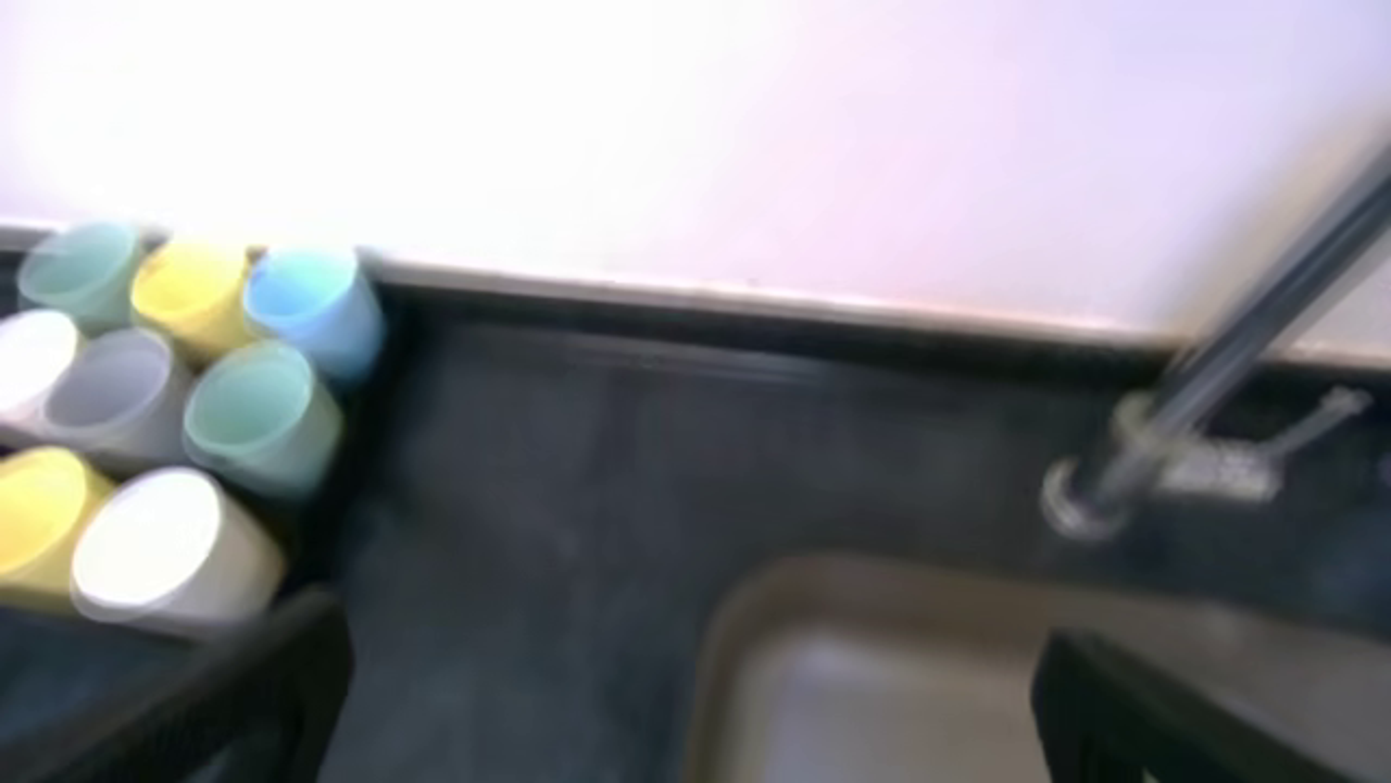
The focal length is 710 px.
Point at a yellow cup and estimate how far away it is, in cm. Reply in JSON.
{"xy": [55, 490], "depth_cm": 41.3}
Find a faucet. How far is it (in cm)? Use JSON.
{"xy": [1157, 457], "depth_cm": 35.3}
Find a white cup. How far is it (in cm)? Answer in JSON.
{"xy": [177, 557], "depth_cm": 37.1}
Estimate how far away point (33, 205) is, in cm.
55.6
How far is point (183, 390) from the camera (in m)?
0.449
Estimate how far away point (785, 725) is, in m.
0.390
